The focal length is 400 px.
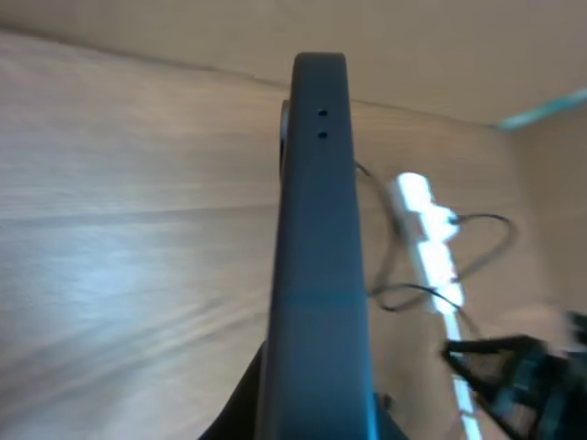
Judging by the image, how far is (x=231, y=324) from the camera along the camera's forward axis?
39.4 cm

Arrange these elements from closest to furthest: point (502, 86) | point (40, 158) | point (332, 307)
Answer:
1. point (332, 307)
2. point (40, 158)
3. point (502, 86)

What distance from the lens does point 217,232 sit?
1.345 feet

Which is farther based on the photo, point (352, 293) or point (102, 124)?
point (102, 124)

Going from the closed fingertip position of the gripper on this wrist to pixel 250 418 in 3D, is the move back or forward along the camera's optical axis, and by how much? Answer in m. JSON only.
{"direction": "back", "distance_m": 0.035}

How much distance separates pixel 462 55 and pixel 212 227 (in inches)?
15.79

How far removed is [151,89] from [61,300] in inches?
8.69

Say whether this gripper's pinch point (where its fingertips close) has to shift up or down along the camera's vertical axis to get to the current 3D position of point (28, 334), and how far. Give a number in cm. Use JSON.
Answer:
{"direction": "down", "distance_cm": 5.2}

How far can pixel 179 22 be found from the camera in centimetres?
37.2

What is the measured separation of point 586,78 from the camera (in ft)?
2.234

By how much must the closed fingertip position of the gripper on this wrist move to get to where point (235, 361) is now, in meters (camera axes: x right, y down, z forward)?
(-0.056, 0.104, 0.292)

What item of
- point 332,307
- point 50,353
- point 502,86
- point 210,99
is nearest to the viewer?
point 332,307

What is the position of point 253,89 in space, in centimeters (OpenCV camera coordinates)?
(-4.9, -16.0, 48.8)

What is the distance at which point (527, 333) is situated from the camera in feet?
2.409

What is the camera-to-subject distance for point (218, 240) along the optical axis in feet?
1.342

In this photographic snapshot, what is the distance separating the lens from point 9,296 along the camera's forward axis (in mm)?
295

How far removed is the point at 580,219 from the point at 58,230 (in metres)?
0.909

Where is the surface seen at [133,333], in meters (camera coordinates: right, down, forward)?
(-0.137, 0.097, 0.340)

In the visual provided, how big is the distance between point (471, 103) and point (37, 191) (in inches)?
26.42

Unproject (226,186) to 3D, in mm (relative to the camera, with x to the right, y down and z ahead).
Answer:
(-72, -36, 431)

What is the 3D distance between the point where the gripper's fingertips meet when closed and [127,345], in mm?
286

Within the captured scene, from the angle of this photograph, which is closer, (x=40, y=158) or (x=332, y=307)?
(x=332, y=307)

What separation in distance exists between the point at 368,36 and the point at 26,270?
407 millimetres

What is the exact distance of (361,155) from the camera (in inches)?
22.65

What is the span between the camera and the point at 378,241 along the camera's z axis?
55.1cm

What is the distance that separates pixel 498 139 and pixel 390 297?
53.6cm
